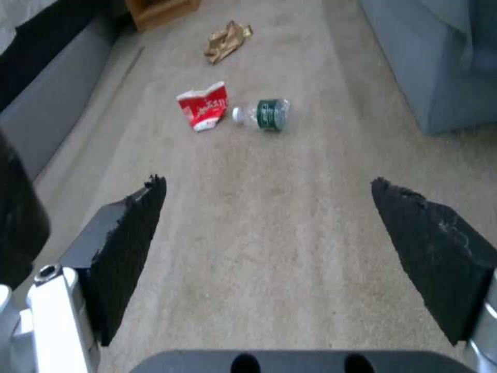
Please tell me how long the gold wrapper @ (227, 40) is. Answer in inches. Roughly 8.8 inches.
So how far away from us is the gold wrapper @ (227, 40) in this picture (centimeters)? Roughly 101.1 centimeters.
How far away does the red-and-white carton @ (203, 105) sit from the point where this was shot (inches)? Roughly 30.4 inches.
